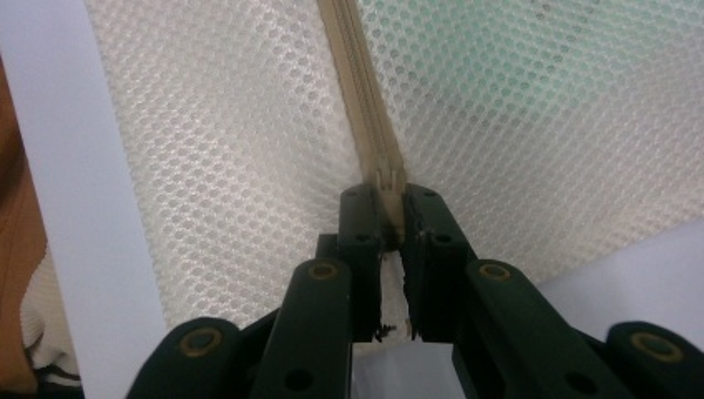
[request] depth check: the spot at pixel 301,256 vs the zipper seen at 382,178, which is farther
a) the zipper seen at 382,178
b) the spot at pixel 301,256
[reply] b) the spot at pixel 301,256
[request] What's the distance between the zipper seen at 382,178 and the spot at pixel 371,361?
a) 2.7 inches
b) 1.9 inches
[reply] a) 2.7 inches
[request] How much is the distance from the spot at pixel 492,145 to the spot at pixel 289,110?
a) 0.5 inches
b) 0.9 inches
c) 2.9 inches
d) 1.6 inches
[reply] c) 2.9 inches
